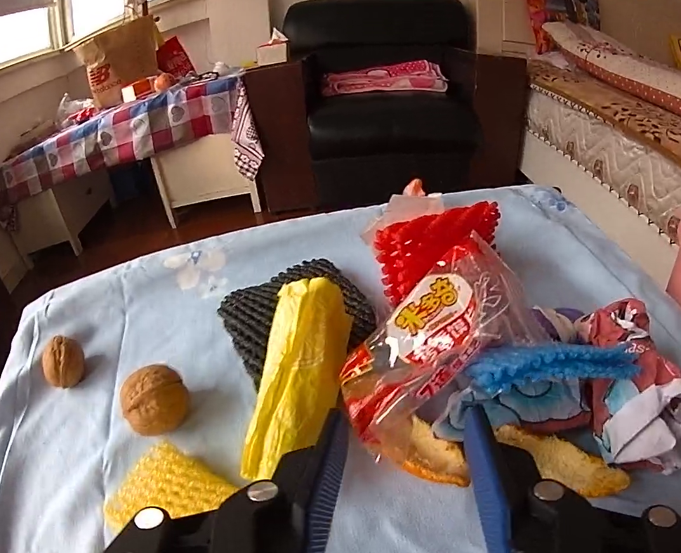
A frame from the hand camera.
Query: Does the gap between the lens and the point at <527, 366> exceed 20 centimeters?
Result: nope
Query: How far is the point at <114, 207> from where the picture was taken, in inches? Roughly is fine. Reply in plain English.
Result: The z-distance from the camera to the point at <114, 207> is 70 inches.
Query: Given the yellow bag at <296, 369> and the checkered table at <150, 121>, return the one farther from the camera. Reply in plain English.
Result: Looking at the yellow bag at <296, 369> and the checkered table at <150, 121>, the one further back is the checkered table.
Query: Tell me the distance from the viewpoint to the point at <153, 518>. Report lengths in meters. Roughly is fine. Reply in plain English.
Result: The camera sees the point at <153, 518> at a depth of 0.07 meters.
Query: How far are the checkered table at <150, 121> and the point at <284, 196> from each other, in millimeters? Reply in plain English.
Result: The point at <284, 196> lies at a distance from the checkered table at <150, 121> of about 563 millimeters.
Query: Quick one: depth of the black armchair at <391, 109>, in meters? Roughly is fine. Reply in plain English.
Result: The z-distance from the camera to the black armchair at <391, 109> is 1.19 meters.
